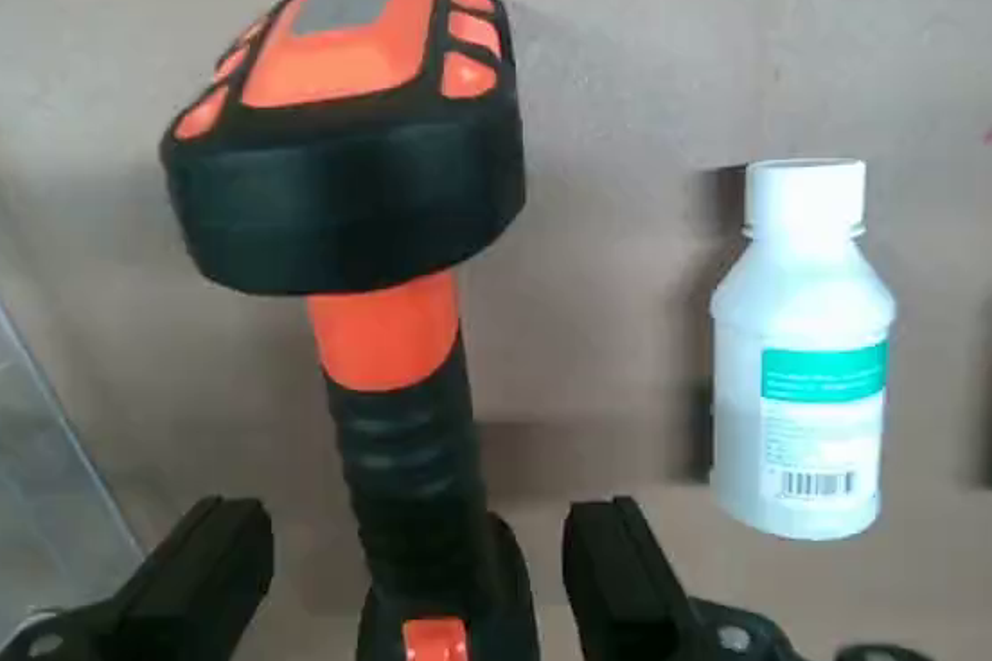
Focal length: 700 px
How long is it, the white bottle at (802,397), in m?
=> 0.100 m
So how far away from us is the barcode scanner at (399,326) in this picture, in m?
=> 0.133 m
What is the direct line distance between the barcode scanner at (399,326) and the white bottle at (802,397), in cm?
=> 11.0 cm
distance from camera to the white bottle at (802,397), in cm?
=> 17.7 cm
